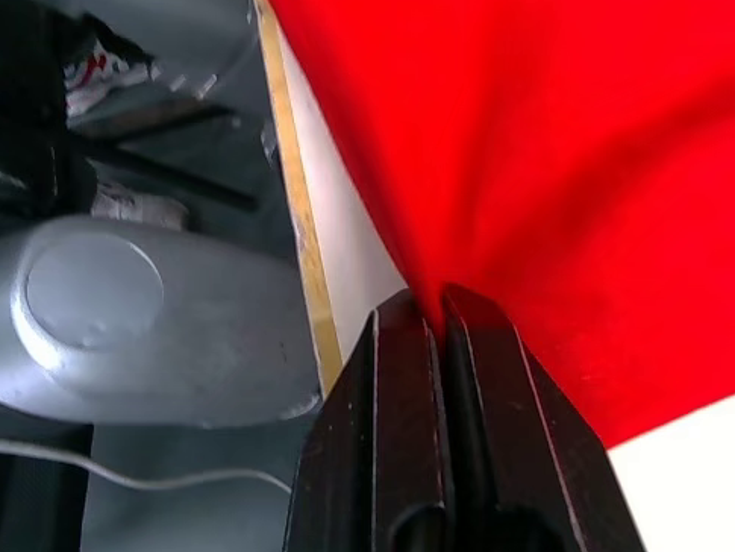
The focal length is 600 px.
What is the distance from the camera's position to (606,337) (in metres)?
0.103

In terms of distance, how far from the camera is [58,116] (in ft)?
1.089

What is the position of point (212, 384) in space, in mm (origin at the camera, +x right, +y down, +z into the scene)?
(-74, 51, 291)

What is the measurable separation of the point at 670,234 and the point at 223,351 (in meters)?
0.226

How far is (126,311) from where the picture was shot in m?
0.262

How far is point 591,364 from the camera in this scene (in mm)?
103

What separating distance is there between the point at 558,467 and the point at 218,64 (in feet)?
1.324

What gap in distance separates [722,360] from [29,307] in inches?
9.59

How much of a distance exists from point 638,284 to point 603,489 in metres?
0.054

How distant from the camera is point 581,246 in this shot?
4.13 inches

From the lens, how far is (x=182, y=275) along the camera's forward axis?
280mm

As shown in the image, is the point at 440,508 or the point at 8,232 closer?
the point at 440,508

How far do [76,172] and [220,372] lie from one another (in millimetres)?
149

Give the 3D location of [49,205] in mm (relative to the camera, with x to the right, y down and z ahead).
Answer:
(-167, -37, 317)

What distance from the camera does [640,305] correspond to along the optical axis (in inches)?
4.05

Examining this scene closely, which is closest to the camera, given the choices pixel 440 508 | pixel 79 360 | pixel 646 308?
pixel 440 508

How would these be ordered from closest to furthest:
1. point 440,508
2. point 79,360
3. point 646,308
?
point 440,508 → point 646,308 → point 79,360

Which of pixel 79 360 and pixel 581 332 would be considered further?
pixel 79 360

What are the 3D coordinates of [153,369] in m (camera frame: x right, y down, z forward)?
(-0.094, 0.041, 0.269)

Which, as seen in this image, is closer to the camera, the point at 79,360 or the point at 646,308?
the point at 646,308

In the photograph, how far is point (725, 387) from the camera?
10.1 cm

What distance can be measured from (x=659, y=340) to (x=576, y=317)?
1.5cm

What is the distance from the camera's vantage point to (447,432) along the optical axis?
70mm
